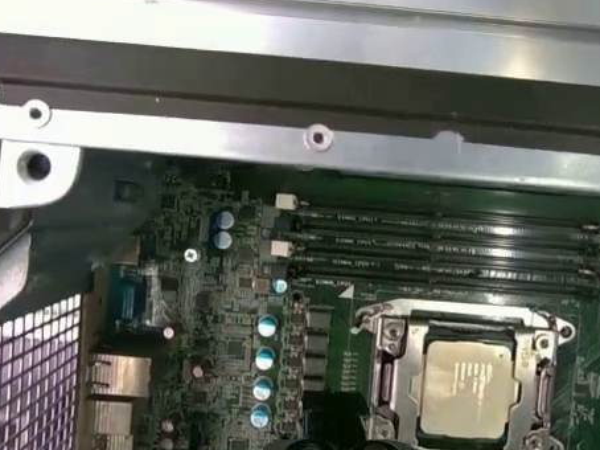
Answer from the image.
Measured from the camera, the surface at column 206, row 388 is 9.8 inches away.
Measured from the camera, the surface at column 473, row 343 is 9.5 inches away.
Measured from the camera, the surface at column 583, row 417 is 9.9 inches away.
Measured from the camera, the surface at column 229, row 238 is 9.4 inches away.
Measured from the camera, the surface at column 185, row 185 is 9.7 inches away.
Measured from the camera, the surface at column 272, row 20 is 10.5 inches away.
